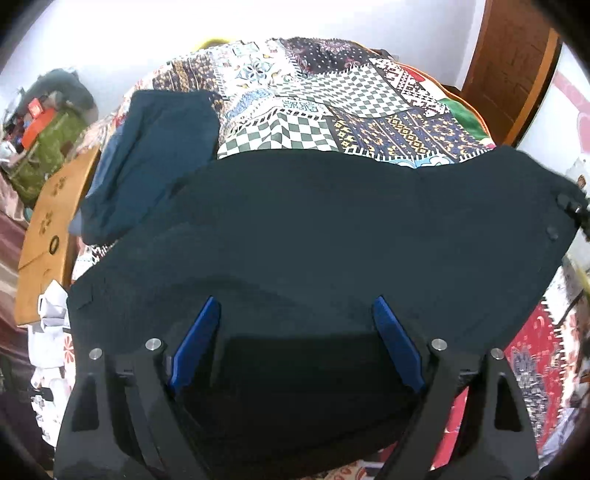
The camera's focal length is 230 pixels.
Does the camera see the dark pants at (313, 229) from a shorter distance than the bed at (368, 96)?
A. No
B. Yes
B. Yes
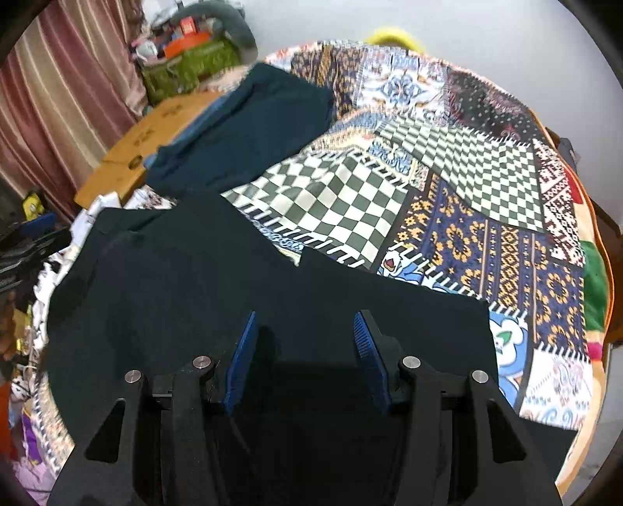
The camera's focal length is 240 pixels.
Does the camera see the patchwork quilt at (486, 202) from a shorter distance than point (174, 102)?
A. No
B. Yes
B. Yes
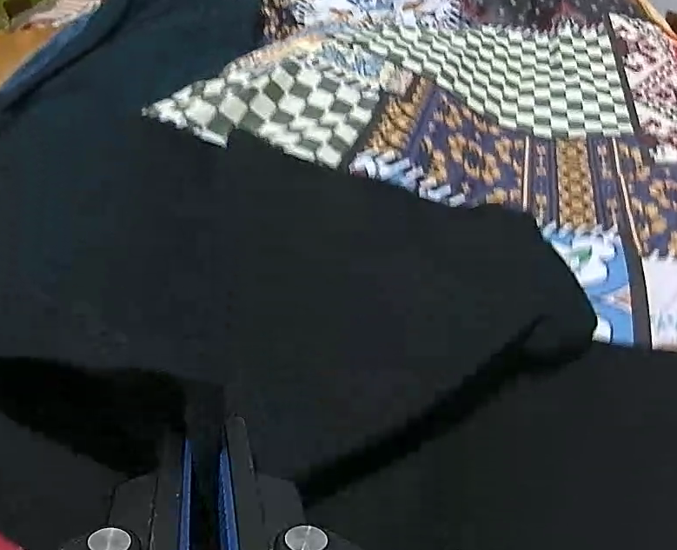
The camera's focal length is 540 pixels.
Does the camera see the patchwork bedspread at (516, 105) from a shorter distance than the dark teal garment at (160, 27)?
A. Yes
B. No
A. Yes
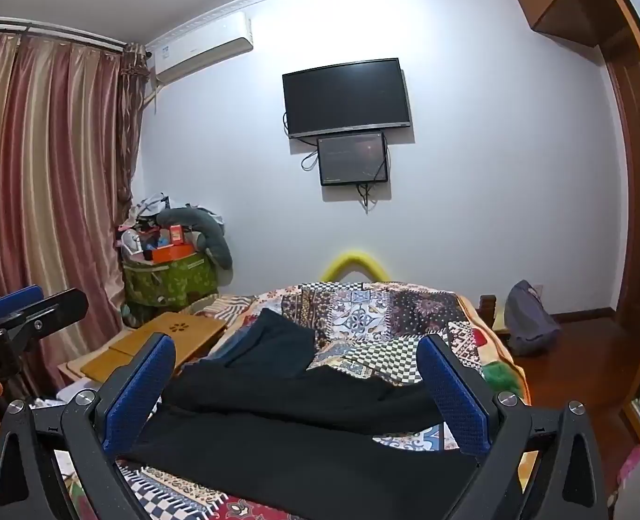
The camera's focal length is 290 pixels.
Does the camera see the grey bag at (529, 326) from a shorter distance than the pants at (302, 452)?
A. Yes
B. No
B. No
